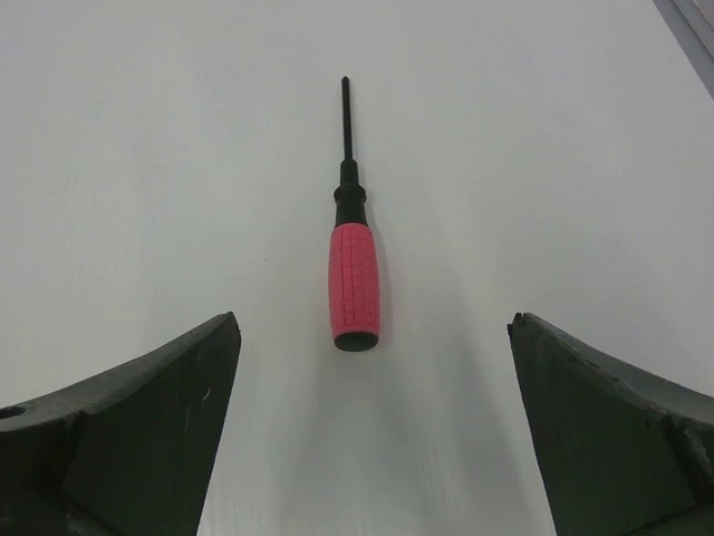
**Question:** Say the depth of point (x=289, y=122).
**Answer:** 10.5 inches

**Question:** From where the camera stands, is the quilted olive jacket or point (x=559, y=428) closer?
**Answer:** There isn't a quilted olive jacket in this view.

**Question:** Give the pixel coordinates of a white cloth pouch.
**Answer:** I don't see any white cloth pouch in this image.

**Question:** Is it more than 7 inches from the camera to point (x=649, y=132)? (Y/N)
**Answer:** Y

